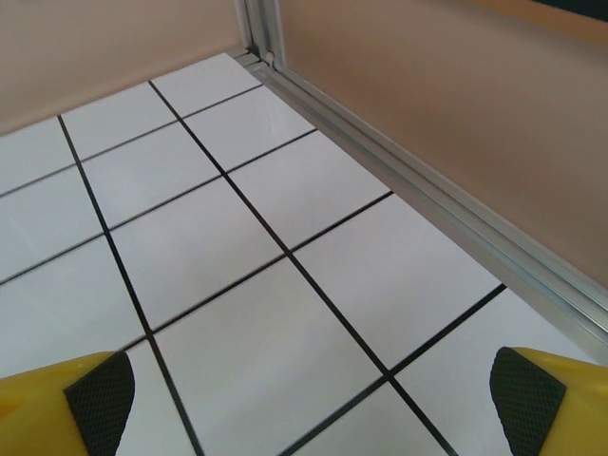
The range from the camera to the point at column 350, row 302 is 23 cm.
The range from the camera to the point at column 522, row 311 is 22 cm.
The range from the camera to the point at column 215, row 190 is 30 cm.
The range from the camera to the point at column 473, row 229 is 26 cm.
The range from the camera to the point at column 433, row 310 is 22 cm.
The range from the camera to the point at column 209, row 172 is 32 cm.
